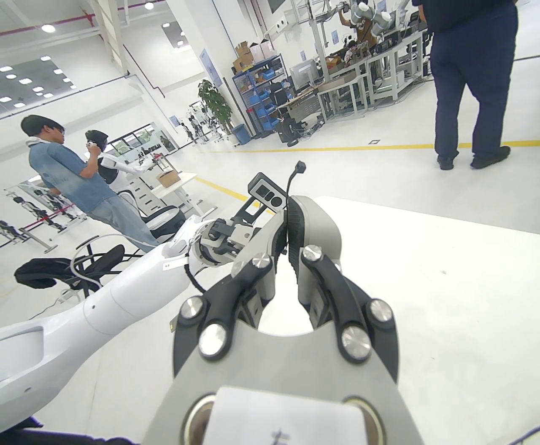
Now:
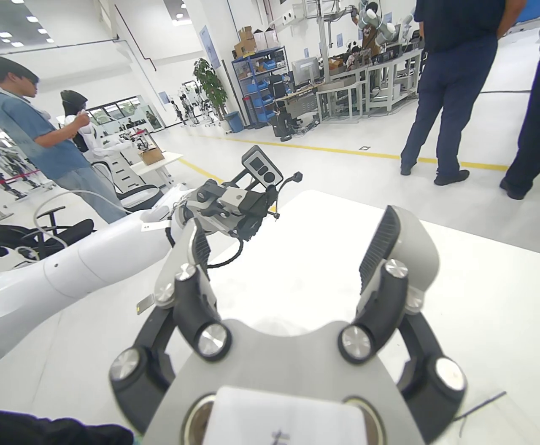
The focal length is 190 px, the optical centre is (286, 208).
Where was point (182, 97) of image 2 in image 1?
[190, 118]
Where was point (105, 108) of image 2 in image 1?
[124, 138]
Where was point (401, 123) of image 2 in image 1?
[411, 110]
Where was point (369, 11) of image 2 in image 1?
[361, 4]
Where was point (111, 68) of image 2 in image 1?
[125, 102]
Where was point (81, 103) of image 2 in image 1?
[103, 140]
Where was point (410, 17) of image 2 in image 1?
[405, 2]
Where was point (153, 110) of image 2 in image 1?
[166, 134]
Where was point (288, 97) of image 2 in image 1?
[290, 103]
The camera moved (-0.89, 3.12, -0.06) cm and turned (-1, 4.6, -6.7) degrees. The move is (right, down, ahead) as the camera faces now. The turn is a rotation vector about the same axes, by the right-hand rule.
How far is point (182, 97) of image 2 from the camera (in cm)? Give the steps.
Match in image 1: (190, 118)
Lens distortion: small
Corrected for the turn = (190, 118) rotated by (1, -4.6, 6.7) degrees = (181, 98)
Disparity in x = 181 - 182 = -1 px, too small to triangulate
Estimated depth ≈ 582.5 cm
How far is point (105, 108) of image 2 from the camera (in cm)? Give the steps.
Match in image 1: (124, 138)
Lens distortion: small
Corrected for the turn = (124, 138) rotated by (1, -4.6, 6.7) degrees = (105, 108)
Disparity in x = 105 - 105 = 0 px, too small to triangulate
Estimated depth ≈ 512.5 cm
